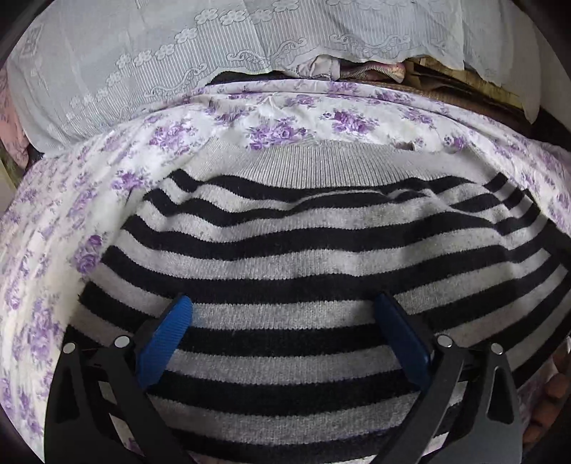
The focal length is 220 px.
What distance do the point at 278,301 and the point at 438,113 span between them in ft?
1.054

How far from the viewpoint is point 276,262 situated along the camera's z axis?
4.53 inches

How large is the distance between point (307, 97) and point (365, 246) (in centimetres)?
23.6

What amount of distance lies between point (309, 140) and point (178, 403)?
9.18 inches

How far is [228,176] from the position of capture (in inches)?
6.23

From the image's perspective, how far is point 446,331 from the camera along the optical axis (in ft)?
0.256

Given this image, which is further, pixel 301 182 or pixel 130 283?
pixel 301 182

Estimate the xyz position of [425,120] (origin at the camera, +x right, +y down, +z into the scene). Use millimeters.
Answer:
(177, -142, 205)

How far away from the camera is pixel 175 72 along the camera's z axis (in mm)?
348

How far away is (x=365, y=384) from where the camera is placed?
75mm

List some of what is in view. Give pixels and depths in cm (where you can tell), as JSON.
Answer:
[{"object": "floral bedsheet", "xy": [278, 121], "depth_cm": 23.4}, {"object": "white lace cover", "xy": [214, 54]}]

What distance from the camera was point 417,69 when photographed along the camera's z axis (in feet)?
1.040

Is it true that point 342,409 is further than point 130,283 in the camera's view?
No

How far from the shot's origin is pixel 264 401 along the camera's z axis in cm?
7.3

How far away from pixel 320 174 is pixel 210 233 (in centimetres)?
9.4

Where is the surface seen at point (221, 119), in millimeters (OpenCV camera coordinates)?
(-84, -156, 262)

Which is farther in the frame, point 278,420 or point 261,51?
point 261,51

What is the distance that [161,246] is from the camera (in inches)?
5.01
